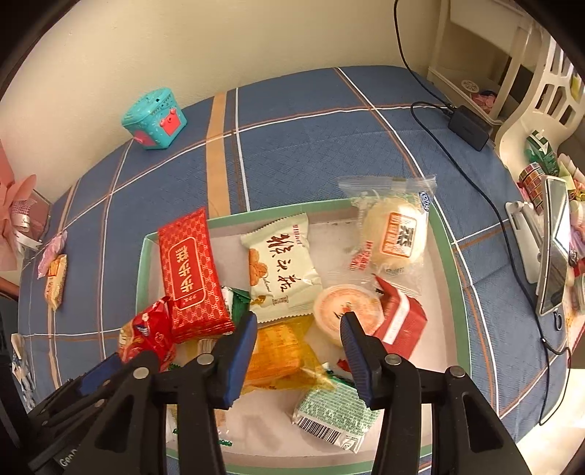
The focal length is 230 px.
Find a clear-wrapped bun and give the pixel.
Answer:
(395, 234)

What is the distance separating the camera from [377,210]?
15.8cm

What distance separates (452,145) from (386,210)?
0.21 m

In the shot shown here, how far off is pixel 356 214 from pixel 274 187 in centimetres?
9.0

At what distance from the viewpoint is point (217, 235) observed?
21.3 cm

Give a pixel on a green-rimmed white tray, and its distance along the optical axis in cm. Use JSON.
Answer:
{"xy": [447, 256], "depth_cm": 16.4}

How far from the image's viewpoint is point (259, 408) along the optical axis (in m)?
0.16

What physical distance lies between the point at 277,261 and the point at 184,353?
0.411 ft

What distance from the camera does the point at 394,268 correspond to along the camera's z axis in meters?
0.15

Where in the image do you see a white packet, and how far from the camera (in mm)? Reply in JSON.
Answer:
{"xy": [282, 263], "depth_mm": 181}

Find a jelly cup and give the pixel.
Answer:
[344, 307]

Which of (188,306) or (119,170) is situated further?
(119,170)

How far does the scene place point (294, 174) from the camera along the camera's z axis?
232 millimetres

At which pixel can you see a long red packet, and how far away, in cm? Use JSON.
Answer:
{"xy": [194, 270], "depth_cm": 16.8}

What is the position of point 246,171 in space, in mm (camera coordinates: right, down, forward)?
(-57, -99, 240)

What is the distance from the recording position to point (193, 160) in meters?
0.26

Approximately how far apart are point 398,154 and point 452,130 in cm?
13.6

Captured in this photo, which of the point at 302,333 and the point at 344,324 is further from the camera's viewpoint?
the point at 302,333

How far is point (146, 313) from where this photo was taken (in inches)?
5.81

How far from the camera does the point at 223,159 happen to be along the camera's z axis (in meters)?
0.25

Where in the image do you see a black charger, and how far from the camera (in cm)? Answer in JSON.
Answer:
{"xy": [468, 126], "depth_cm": 21.3}

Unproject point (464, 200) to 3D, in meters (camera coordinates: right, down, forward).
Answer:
(0.196, -0.066, 0.203)

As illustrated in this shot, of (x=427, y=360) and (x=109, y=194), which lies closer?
(x=427, y=360)
